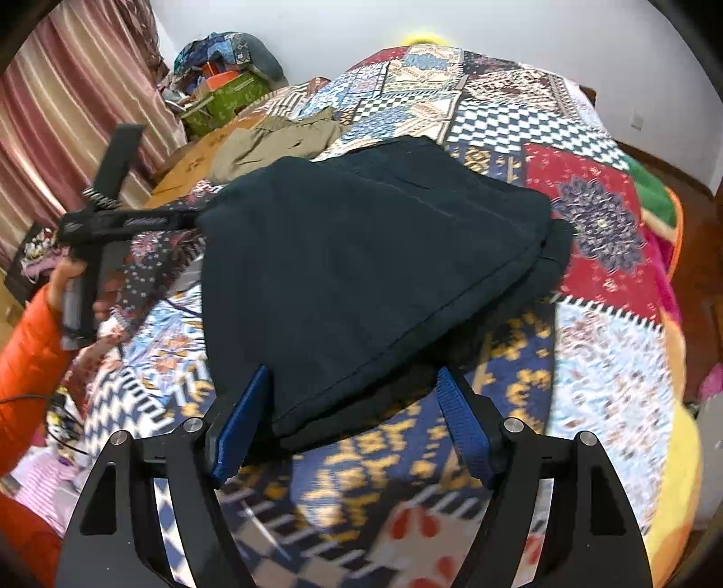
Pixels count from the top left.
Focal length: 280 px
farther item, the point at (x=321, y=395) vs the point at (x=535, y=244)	the point at (x=535, y=244)
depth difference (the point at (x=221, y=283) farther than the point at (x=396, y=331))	40 mm
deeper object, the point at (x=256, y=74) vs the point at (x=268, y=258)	the point at (x=256, y=74)
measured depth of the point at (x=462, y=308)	107 mm
